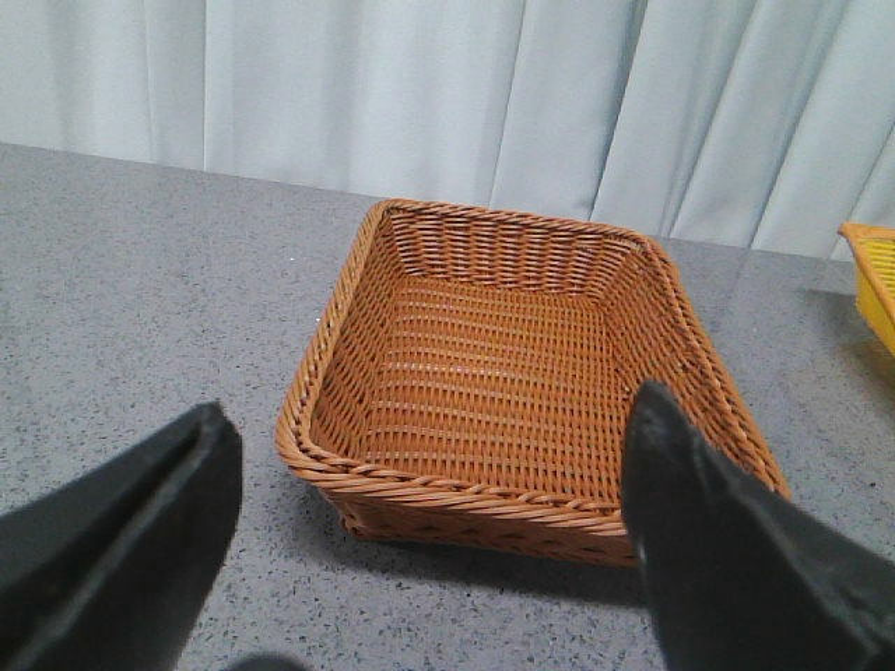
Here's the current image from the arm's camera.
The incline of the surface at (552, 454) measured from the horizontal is 1°.
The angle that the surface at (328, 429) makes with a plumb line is 22°.
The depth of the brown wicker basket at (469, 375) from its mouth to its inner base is 2.2 inches.
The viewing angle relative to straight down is 58°.
